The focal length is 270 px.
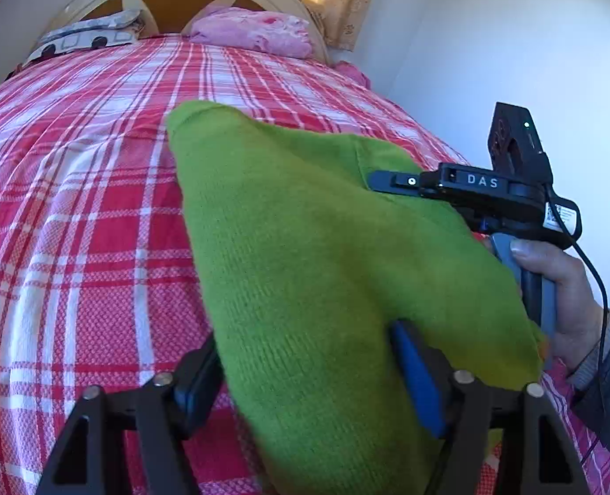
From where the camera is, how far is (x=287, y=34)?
0.894m

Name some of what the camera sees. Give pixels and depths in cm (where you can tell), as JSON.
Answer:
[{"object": "green knit sweater", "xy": [301, 245], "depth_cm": 11.0}, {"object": "pink pillow", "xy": [253, 34], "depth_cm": 84.4}, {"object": "red plaid bedspread", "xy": [76, 219]}]

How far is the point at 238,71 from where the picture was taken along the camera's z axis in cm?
48.6

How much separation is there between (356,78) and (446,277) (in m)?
1.550

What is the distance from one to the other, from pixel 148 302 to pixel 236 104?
0.302 meters

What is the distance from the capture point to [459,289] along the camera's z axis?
12.5cm

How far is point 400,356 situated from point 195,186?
0.128m

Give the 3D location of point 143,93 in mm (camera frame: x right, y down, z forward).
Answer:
(-241, -230, 299)

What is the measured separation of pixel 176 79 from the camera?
37.2 cm

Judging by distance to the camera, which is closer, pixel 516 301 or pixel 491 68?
pixel 516 301

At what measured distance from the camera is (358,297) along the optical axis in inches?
4.17

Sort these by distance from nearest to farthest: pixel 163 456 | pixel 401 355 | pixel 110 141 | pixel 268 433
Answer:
pixel 163 456 < pixel 268 433 < pixel 401 355 < pixel 110 141

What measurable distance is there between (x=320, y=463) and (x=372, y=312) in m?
0.063

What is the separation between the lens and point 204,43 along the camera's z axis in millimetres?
803

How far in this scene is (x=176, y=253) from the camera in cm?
13.9

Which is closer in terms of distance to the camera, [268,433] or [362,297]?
[268,433]

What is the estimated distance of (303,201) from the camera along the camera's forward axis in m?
0.126

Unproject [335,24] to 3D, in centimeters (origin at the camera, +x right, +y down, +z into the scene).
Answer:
(17.6, -137.1, 122.8)
